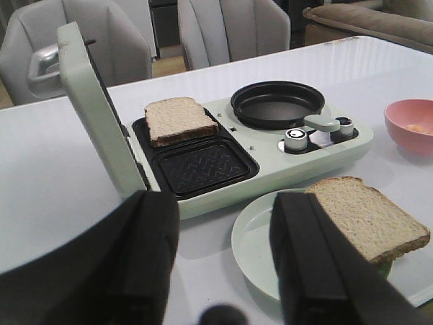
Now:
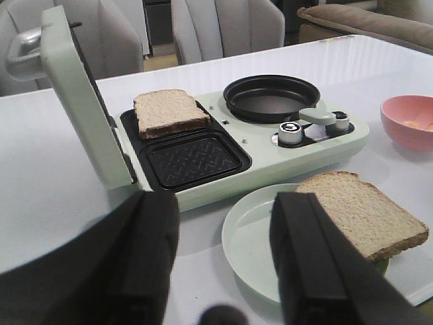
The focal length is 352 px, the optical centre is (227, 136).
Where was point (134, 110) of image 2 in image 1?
[145, 119]
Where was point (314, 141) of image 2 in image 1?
[319, 147]
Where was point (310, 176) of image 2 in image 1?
[315, 181]
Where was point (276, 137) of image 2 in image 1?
[282, 143]
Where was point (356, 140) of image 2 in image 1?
[361, 145]
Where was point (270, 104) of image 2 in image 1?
[276, 110]
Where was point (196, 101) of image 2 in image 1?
[204, 109]
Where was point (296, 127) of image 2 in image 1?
[301, 134]
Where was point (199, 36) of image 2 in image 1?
[205, 40]
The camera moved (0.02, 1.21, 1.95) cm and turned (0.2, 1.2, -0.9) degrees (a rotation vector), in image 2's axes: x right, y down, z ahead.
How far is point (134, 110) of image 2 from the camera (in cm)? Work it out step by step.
Match in image 1: (145, 119)
Lens distortion: small
With the camera's turn undone = (145, 119) rotated by (-0.2, -1.2, 0.9) degrees = (137, 119)
Parallax in y = 119 - 110 = 9 px, too small to triangulate
Estimated depth: about 57.5 cm
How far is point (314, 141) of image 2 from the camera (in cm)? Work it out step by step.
Match in image 1: (319, 147)
Lens distortion: small
With the camera's turn undone = (319, 147) rotated by (-0.2, -1.2, 0.9) degrees = (311, 150)
Parallax in y = 150 - 141 = 9 px, too small to triangulate
Estimated depth: about 50.0 cm
